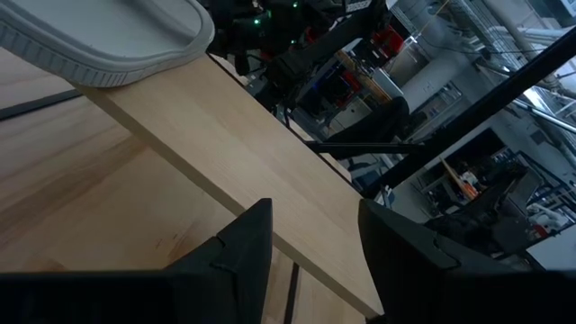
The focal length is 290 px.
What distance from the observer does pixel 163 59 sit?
0.24 m

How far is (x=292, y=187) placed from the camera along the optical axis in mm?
302

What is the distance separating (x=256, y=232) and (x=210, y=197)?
365 millimetres

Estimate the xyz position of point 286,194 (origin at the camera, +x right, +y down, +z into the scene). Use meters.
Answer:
(-0.003, 0.029, 0.284)

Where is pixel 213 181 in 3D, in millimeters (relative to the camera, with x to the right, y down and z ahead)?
(-58, 13, 223)

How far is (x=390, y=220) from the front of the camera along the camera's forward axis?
0.08m

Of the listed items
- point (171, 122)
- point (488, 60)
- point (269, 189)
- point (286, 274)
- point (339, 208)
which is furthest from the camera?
point (488, 60)

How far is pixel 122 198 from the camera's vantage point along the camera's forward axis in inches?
12.81

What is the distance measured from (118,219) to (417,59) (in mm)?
4269

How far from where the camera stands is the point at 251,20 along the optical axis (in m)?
0.48

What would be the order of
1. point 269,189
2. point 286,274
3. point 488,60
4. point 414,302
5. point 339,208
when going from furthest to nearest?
point 488,60 → point 286,274 → point 339,208 → point 269,189 → point 414,302

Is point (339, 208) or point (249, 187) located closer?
point (249, 187)

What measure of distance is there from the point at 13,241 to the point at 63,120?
159 mm

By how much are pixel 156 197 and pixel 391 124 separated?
6.174ft

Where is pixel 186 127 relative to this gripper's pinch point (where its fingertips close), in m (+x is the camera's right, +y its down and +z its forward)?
(-0.097, -0.050, 0.134)

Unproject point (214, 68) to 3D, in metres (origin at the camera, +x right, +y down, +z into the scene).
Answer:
(-0.093, -0.118, 0.357)

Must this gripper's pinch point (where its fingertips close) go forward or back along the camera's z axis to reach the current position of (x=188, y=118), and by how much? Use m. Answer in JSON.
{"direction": "forward", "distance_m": 0.144}

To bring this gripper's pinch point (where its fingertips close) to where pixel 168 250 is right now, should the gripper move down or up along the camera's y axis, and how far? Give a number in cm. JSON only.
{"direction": "down", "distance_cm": 7.7}

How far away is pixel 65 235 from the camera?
260mm

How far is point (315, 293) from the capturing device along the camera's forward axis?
454 mm

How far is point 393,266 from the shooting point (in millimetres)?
78

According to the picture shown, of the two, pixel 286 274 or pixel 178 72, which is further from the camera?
pixel 286 274

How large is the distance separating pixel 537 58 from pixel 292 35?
49.8cm

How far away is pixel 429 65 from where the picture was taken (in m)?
3.84

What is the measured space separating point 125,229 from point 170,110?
148 mm

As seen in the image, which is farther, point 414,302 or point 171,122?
point 171,122

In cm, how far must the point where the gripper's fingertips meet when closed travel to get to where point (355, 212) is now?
28.0
